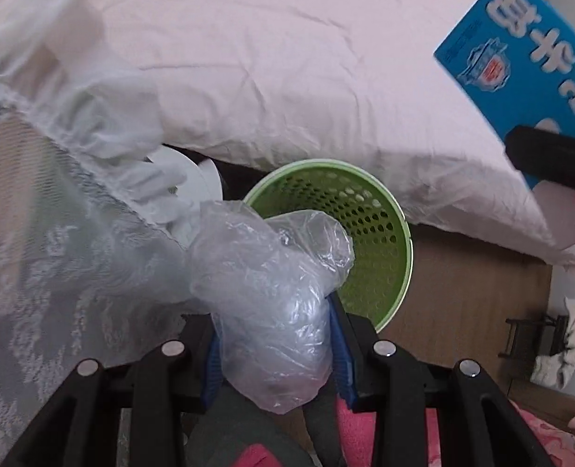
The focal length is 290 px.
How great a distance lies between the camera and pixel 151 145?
225 millimetres

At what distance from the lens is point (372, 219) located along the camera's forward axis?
45.9 centimetres

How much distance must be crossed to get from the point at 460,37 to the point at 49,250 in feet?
0.843

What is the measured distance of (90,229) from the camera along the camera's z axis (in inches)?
7.53

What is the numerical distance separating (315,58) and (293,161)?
0.187m

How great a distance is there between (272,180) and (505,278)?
127.5cm

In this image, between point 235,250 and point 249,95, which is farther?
point 249,95

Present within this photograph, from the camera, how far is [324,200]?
0.529 metres

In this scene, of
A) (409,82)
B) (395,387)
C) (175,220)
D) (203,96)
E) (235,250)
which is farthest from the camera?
(409,82)

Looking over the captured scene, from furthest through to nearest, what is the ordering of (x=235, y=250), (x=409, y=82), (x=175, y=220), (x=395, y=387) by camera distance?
1. (x=409, y=82)
2. (x=175, y=220)
3. (x=235, y=250)
4. (x=395, y=387)

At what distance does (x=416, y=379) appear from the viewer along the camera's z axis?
65 millimetres

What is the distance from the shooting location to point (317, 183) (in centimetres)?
44.8

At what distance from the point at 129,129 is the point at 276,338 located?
0.190 m

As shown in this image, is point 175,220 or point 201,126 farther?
point 201,126

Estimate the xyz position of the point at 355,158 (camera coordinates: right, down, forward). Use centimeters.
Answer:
(11.2, -12.2, 44.9)

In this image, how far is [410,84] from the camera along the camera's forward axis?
0.450 meters

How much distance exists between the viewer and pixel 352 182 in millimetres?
413

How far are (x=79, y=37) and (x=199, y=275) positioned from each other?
17.3 centimetres

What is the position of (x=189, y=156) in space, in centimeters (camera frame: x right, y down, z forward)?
(-17.3, -13.6, 47.8)

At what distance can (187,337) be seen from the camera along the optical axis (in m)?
0.084

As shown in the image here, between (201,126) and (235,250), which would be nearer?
(235,250)

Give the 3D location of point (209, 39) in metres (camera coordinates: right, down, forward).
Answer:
(-0.129, -0.329, 0.395)

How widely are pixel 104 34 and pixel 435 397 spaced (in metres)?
0.269
